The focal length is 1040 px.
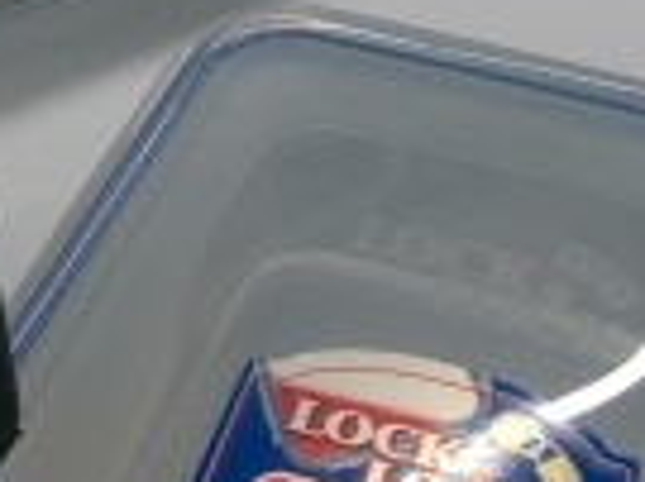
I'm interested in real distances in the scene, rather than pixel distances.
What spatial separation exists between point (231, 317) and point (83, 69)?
0.298 feet

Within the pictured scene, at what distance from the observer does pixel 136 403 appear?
21.2cm

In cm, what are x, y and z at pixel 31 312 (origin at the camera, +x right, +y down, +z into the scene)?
(-6.2, 1.6, 22.6)

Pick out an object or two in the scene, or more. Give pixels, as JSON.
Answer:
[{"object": "clear lidded container", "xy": [489, 255]}]

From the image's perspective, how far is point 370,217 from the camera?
9.60 inches

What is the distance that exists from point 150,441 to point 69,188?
0.240 feet

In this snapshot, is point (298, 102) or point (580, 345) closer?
point (580, 345)

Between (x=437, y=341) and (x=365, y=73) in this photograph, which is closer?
(x=437, y=341)

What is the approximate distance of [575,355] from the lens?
0.219m

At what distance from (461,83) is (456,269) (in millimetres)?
62

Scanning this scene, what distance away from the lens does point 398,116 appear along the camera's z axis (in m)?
0.266

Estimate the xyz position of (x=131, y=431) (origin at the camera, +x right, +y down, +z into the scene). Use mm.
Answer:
(-38, 38, 207)

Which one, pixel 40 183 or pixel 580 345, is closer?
pixel 580 345

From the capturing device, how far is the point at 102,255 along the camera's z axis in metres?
0.237

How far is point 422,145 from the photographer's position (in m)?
0.259

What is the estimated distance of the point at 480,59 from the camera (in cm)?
27.9

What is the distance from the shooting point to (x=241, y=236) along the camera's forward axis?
240 millimetres

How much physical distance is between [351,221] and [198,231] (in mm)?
35
